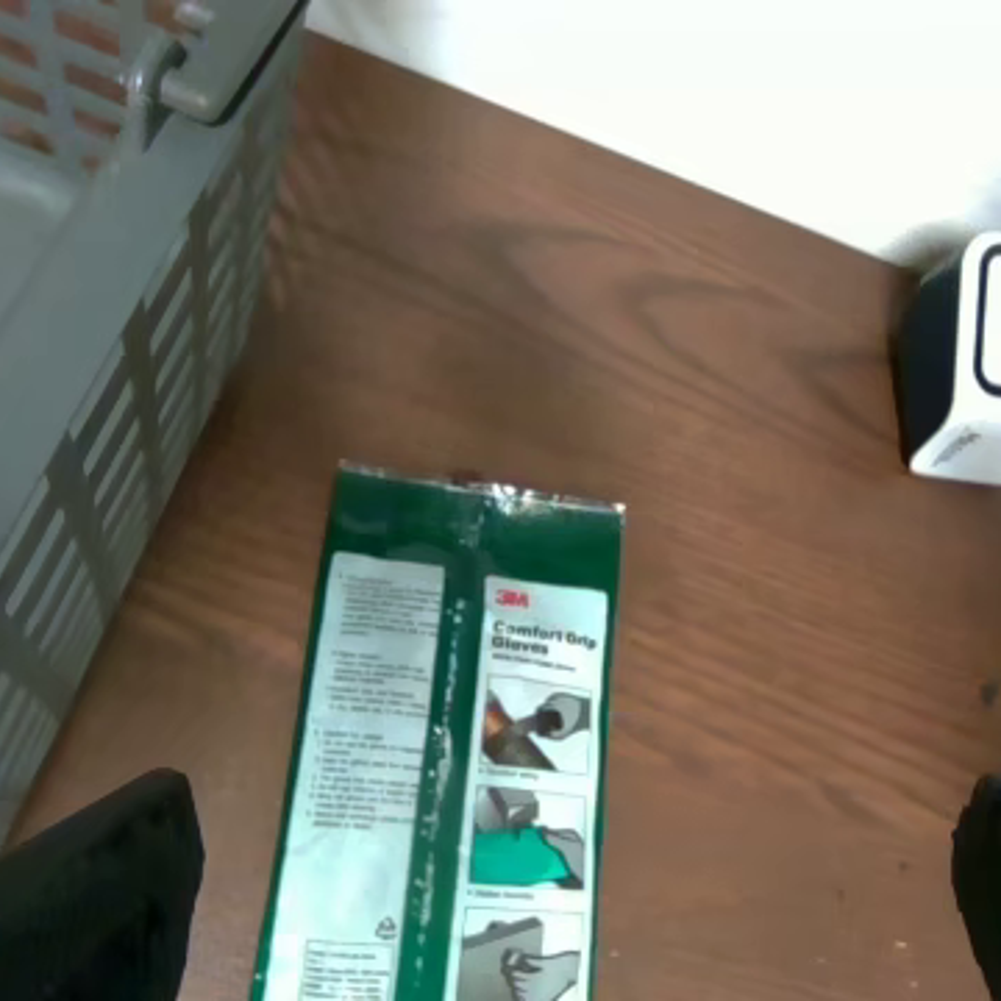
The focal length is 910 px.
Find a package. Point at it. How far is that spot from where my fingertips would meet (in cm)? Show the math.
Where the fingertips would meet: at (563, 822), depth ~ 9.5 cm
Package: at (437, 863), depth ~ 38.2 cm
Forward = object depth - fingertip depth = 38.2 - 9.5 = 28.7 cm
Right of the fingertips ~ -5.6 cm
Down from the fingertips ~ 11.9 cm
Straight-line distance = sqrt(forward**2 + right**2 + down**2) = sqrt(28.7**2 + (-5.6)**2 + 11.9**2) = 31.6 cm
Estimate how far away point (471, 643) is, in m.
0.421
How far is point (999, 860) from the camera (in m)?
0.087
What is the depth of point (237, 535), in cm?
40.8
